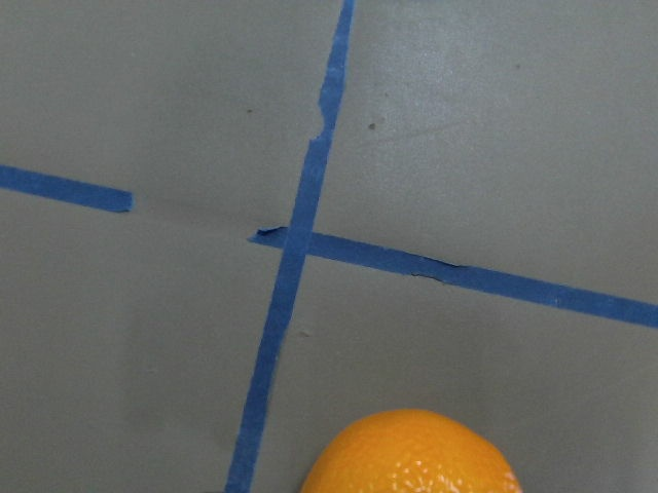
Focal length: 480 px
Depth of the spot at pixel 540,350 from the viewer? That's 19.7 centimeters.
If I'm looking through this camera, how far away is the spot at pixel 162,221? 20.1 centimeters from the camera.
Depth reading at the spot at pixel 468,150? The depth is 21.0 centimeters.
Report the depth value at the spot at pixel 622,255. Around 20.4 centimeters.
